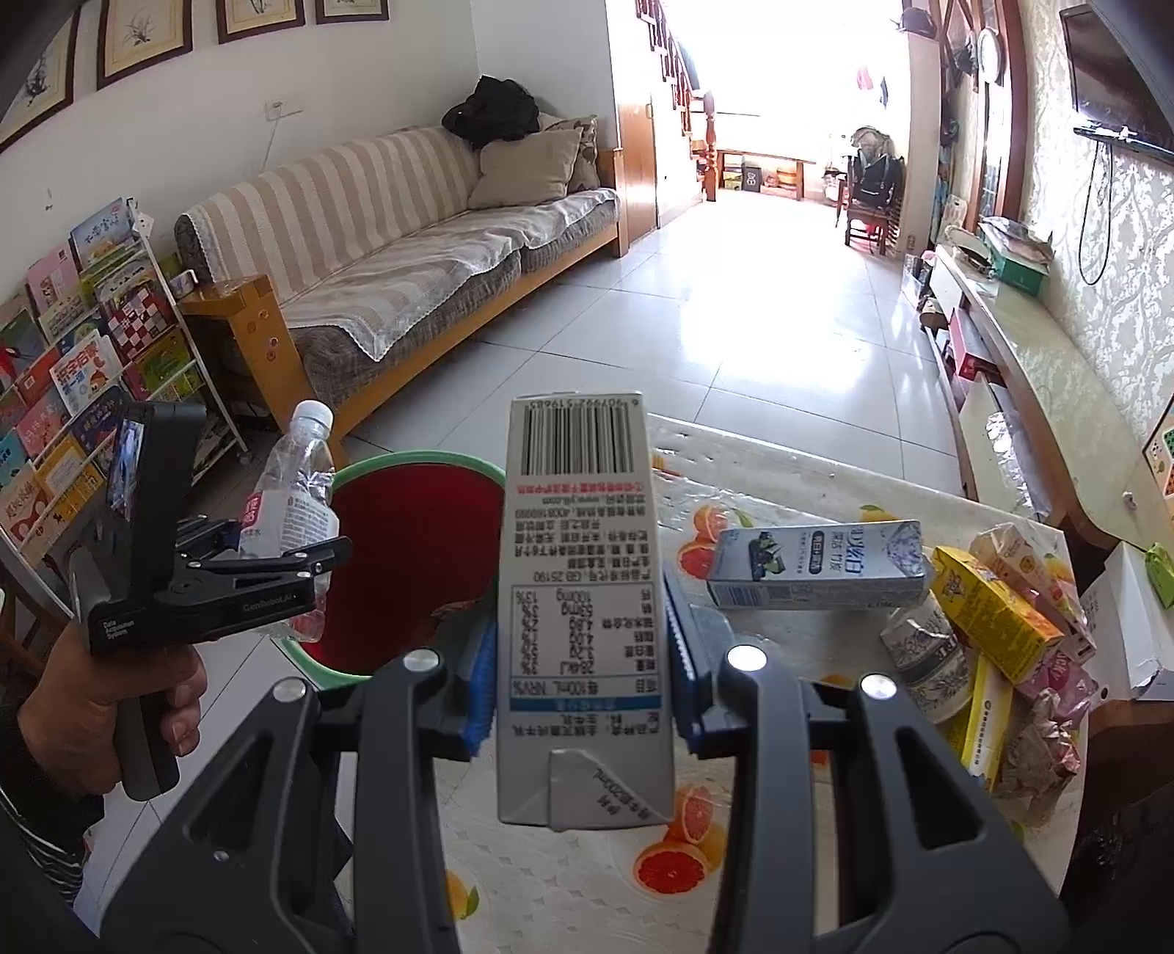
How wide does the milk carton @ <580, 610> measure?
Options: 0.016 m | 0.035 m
0.035 m
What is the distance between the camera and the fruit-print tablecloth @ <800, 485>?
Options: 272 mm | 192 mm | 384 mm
384 mm
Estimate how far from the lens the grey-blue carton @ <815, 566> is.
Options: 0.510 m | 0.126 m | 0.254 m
0.254 m
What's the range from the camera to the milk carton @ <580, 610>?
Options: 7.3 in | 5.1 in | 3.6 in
3.6 in
